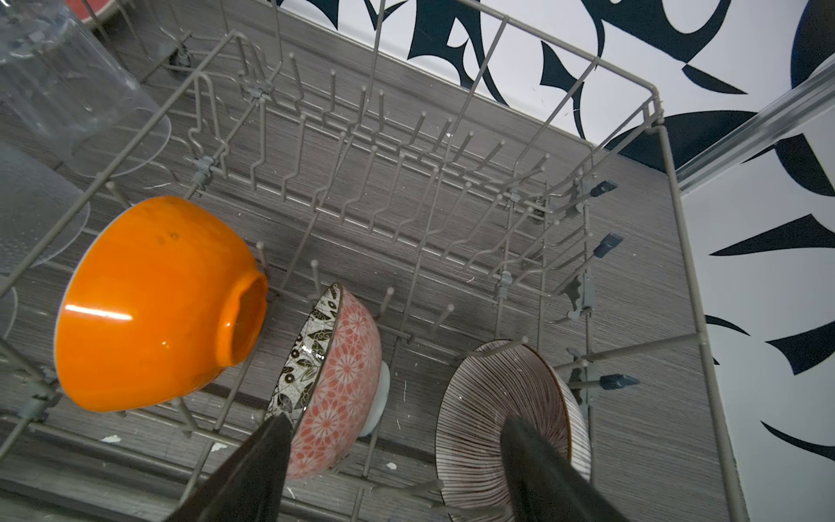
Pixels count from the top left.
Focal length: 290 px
### How far left/right, up/down and in/out from the fingertips is the orange bowl at pixel [163, 305]?
110 mm to the left; 12 mm up; 49 mm forward

